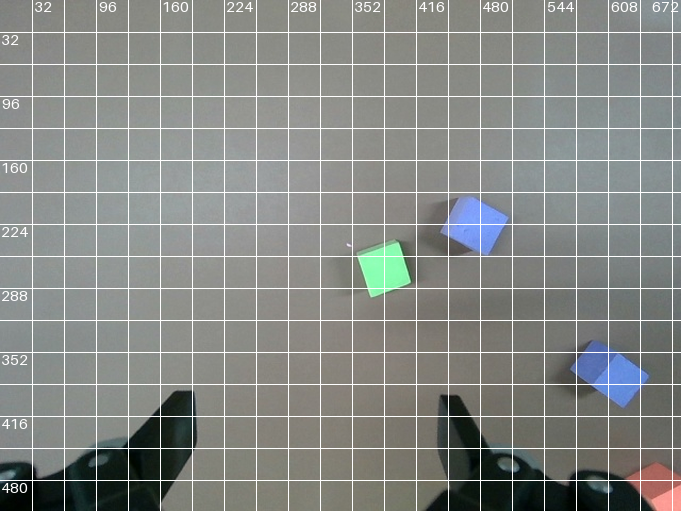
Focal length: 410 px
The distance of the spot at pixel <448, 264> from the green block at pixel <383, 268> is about 11.9 cm.
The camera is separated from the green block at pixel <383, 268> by 56.3 cm.
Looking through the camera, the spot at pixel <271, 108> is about 59.9 cm away.
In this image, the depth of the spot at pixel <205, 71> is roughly 59.5 cm.
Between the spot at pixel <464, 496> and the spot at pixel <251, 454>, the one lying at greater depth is the spot at pixel <251, 454>.
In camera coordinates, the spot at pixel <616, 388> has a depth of 57.6 cm.
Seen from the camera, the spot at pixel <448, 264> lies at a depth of 62.1 cm.
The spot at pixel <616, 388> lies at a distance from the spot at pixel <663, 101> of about 41.8 cm.
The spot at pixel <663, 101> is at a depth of 59.4 cm.
